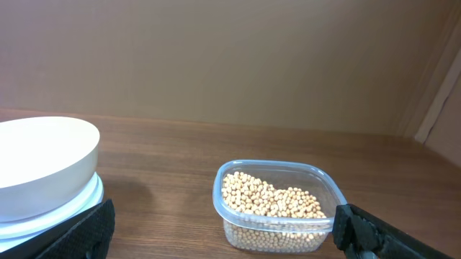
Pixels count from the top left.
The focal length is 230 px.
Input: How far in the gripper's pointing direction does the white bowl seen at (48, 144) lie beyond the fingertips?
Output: 23.4 cm forward.
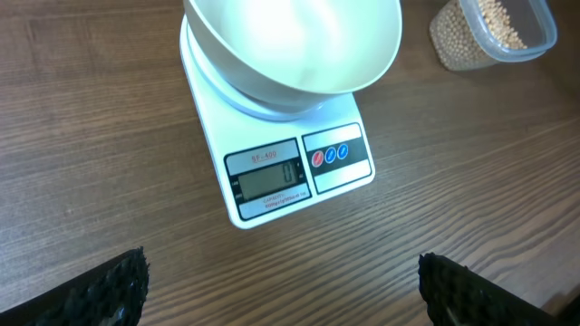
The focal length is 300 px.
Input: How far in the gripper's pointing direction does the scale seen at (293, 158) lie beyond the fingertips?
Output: 16.2 cm forward.
